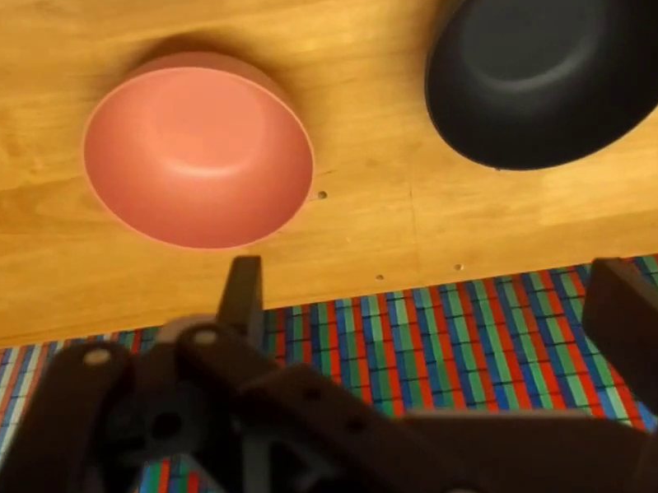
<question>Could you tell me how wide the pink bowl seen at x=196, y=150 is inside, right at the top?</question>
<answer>About 16 cm</answer>
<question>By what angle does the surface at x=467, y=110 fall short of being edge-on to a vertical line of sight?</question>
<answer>About 27°</answer>
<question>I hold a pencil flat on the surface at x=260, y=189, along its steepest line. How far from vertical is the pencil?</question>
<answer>About 28°</answer>
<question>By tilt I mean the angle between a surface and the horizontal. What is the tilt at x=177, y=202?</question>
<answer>About 66°</answer>
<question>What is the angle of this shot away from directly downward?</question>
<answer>About 46°</answer>
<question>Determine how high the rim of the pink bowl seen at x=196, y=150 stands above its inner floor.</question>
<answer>About 6 cm</answer>
